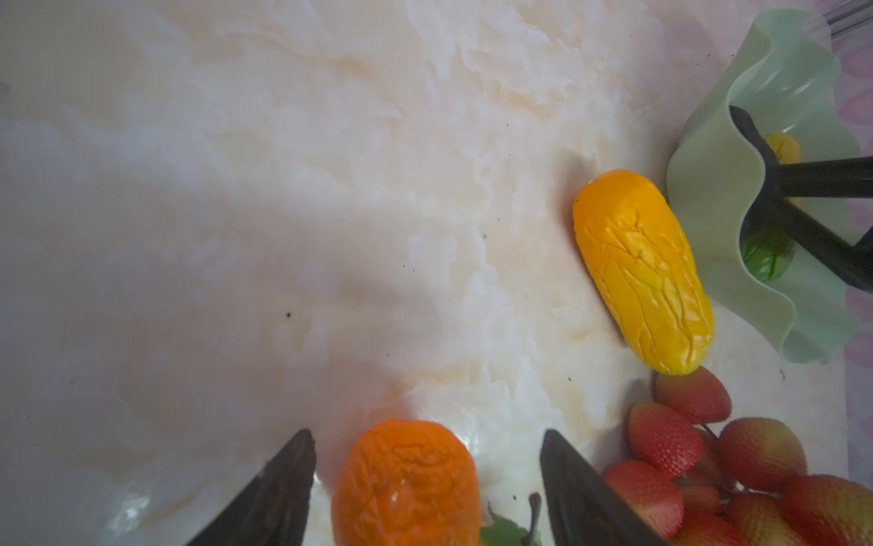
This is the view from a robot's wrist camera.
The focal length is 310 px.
In this photo, which edge of the small orange near (407, 499) faces toward the strawberry near (665, 440): left or right? Right.
If this photo were rotated 90 degrees clockwise, would the small orange near (407, 499) be above or below the strawberry near (665, 440)? Above.
